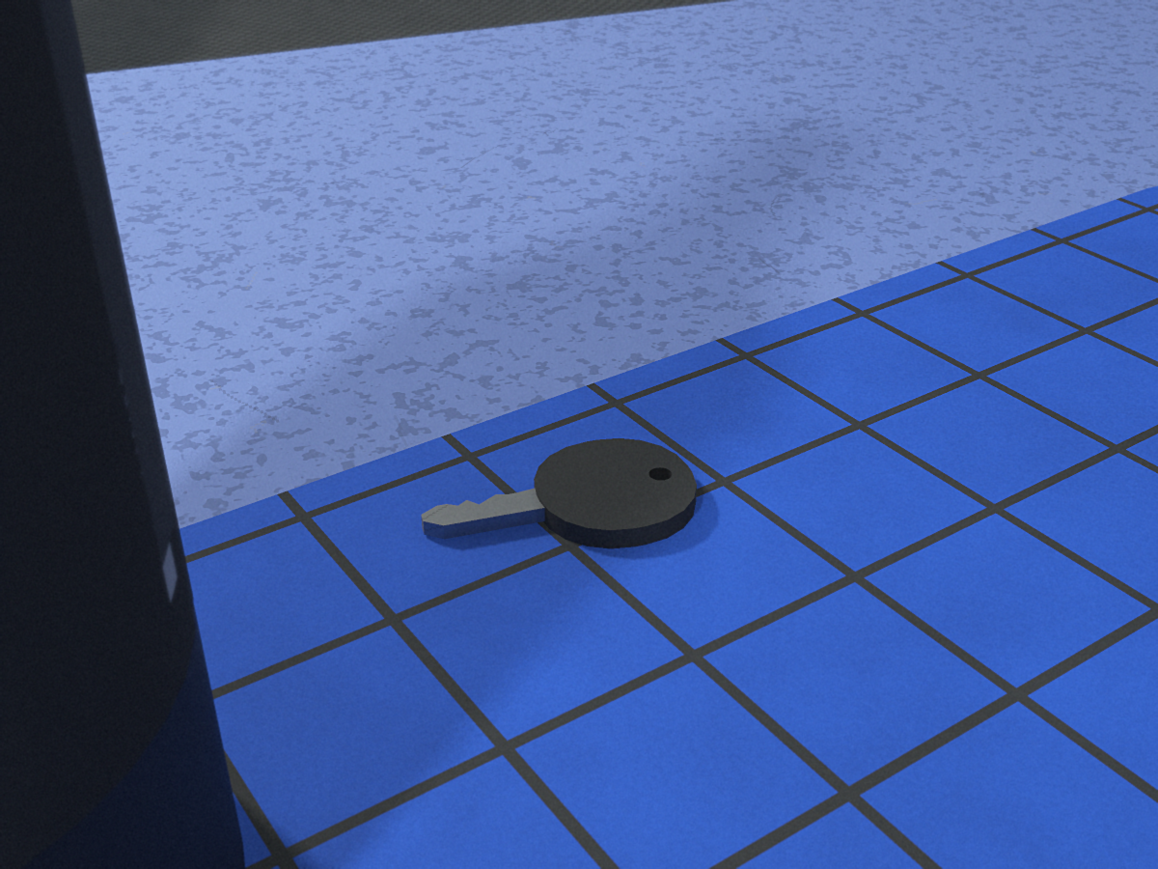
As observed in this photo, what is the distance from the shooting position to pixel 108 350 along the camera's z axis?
11.7 cm

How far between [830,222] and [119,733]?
25.0cm

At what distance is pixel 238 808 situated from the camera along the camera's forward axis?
0.577 feet

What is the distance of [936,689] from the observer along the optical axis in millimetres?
194

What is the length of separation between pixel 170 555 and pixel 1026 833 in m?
0.111

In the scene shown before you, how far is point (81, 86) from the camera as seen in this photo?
4.43 inches

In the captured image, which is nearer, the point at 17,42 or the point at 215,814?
the point at 17,42

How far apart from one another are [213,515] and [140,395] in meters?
0.111

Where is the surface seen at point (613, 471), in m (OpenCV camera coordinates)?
(0.006, 0.006, 0.235)

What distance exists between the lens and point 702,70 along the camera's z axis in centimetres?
44.2

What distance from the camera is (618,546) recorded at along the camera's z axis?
222 millimetres

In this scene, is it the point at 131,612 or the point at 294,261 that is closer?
the point at 131,612

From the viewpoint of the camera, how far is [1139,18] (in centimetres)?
48.9

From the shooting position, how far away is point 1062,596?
21.1cm

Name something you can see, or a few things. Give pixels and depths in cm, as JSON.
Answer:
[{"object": "key", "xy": [588, 497], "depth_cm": 22.8}]

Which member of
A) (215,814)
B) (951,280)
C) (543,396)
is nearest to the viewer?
(215,814)

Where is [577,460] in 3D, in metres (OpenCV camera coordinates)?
(0.000, 0.004, 0.238)

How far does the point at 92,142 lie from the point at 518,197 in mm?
242
